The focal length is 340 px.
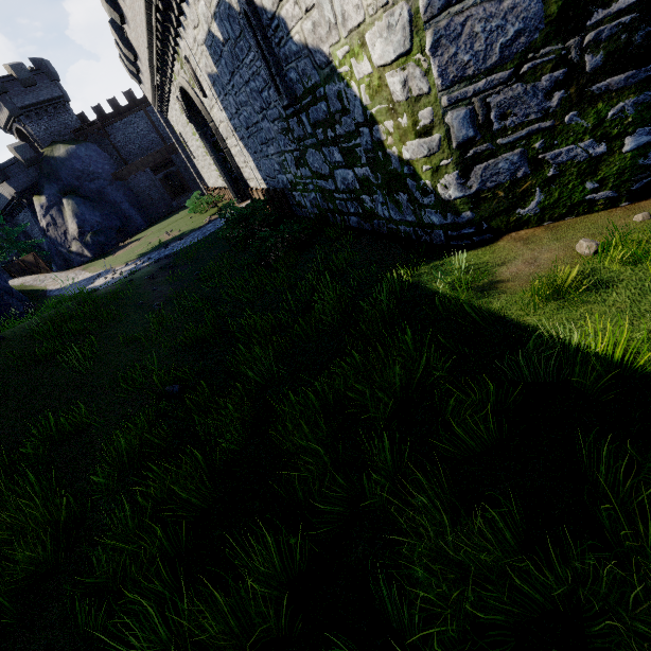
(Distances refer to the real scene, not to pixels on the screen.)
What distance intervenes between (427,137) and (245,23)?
6.28 metres

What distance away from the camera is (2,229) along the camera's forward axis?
33148 millimetres

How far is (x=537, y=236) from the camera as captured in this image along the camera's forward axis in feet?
18.3

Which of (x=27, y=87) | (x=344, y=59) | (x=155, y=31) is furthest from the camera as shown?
(x=27, y=87)

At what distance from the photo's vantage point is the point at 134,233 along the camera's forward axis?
119 ft

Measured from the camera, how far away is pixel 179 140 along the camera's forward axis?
3067cm

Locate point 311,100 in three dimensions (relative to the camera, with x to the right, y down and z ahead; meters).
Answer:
(-0.33, -5.10, 7.78)

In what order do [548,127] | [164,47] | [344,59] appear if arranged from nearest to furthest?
[548,127] → [344,59] → [164,47]

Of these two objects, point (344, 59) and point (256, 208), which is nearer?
point (344, 59)

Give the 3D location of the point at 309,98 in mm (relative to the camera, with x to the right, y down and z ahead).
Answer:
(-376, -5167, 7809)

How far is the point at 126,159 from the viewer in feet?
136

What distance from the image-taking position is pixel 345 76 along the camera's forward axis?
6305 millimetres

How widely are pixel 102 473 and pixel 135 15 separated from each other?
20061mm

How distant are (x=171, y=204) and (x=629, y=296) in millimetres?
42955

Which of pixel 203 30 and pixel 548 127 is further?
pixel 203 30

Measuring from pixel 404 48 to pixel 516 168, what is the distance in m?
2.43

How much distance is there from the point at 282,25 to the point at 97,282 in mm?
20329

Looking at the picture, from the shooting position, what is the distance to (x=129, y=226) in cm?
3605

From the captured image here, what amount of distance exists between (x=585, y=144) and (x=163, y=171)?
4180cm

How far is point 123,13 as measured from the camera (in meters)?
17.4

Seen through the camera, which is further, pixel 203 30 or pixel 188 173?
pixel 188 173

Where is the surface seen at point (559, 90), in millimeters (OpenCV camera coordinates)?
(3164, -3174, 4658)

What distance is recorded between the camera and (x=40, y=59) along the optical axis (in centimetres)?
3435
